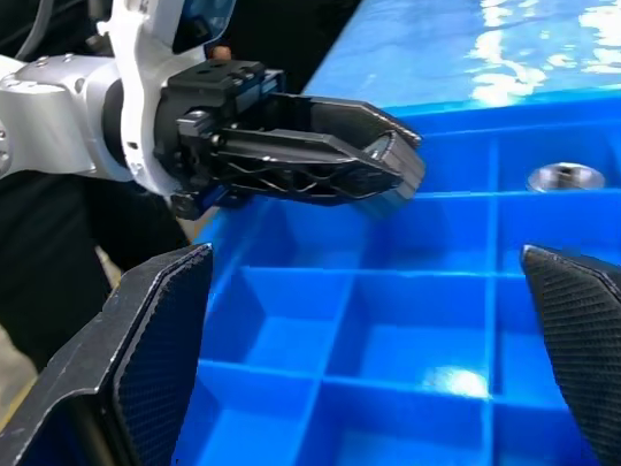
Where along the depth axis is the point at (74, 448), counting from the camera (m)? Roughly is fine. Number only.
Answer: 0.06
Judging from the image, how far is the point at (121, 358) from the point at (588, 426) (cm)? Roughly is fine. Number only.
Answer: 8
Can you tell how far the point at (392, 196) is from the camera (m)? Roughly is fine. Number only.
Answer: 0.17
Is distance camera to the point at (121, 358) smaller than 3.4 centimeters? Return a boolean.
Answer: false
